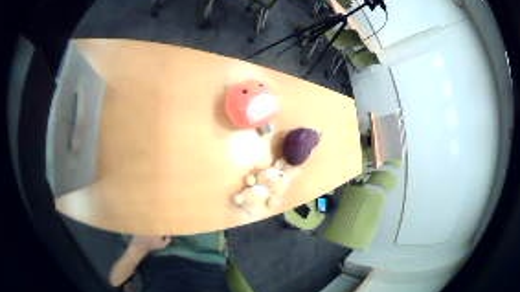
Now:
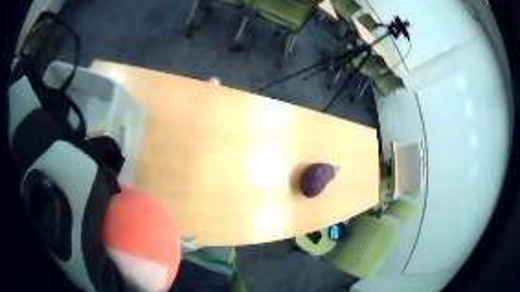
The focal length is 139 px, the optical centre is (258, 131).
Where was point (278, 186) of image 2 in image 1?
[259, 155]
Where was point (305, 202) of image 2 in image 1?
[290, 172]
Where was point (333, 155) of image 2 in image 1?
[315, 122]
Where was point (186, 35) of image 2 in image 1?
[152, 15]
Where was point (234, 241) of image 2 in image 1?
[218, 225]
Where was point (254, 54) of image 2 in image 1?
[224, 31]
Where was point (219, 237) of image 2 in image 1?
[200, 223]
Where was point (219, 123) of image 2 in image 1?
[185, 88]
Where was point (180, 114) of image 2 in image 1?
[140, 81]
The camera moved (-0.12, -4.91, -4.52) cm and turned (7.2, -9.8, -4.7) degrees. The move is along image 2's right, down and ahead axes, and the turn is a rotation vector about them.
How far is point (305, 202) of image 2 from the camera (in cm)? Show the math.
Same point in image 1: (290, 172)
Lens distortion: too large to triangulate
Estimated depth ≈ 40.5 cm
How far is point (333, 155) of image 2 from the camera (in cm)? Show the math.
Same point in image 1: (315, 122)
Lens distortion: too large to triangulate
Estimated depth ≈ 49.7 cm
